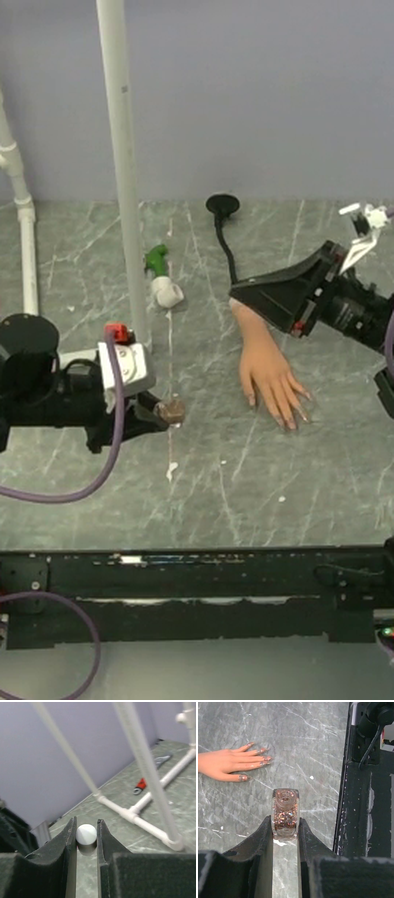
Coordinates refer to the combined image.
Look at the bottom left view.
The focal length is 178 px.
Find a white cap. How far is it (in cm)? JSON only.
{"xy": [86, 834], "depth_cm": 12.2}
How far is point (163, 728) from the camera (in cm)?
83.2
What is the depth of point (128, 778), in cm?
78.3
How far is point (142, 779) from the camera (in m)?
0.709
